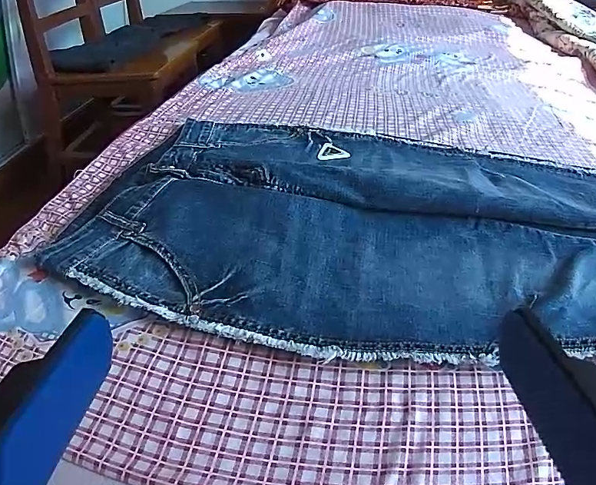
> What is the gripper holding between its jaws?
Nothing; it isn't holding anything.
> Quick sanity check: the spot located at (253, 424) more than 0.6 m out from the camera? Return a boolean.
false
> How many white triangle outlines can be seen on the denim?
There is one white triangle outline on the denim.
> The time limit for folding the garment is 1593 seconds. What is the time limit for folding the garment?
1593 seconds
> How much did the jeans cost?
The photo can't show what the jeans cost.
